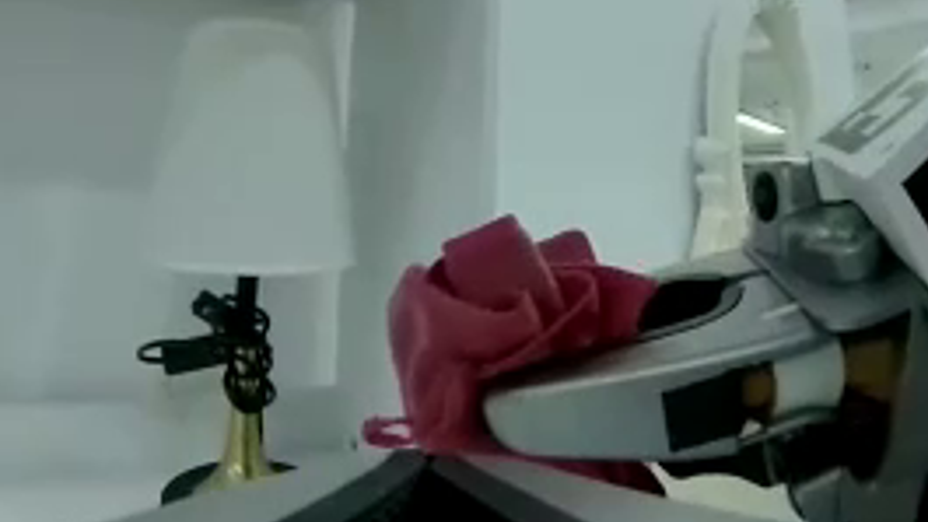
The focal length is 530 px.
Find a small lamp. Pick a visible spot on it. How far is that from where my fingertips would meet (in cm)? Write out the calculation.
Where the fingertips would meet: at (451, 445), depth ≈ 11.0 cm
Small lamp: at (246, 201), depth ≈ 31.7 cm
Ahead = object depth - fingertip depth = 31.7 - 11.0 = 20.7 cm
Right of the fingertips ≈ -11.2 cm
Down from the fingertips ≈ -5.4 cm
Distance = √(ahead² + right² + down²) = √(20.7² + (-11.2)² + (-5.4)²) = 24.1 cm
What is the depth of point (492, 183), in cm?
35.1
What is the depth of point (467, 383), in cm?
15.6
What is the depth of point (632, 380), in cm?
13.6
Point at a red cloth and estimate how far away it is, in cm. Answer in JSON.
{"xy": [509, 299], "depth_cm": 16.2}
